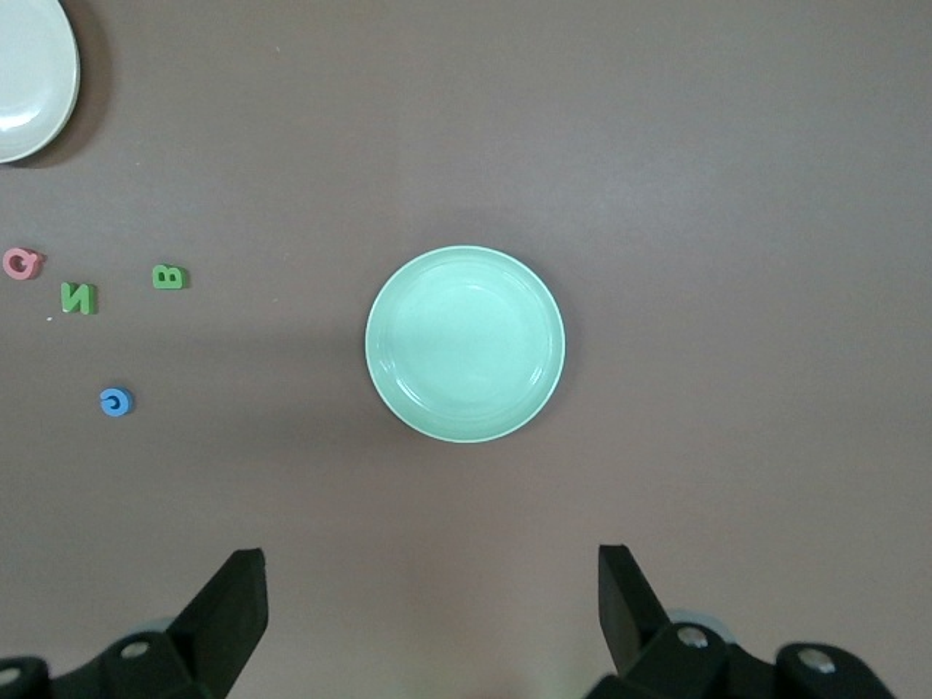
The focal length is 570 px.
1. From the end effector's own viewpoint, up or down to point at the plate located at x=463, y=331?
Up, as the camera sees it.
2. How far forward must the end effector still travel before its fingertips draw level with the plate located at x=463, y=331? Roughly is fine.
42 cm or so.
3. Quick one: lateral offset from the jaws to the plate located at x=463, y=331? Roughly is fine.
Close to 1 cm right.
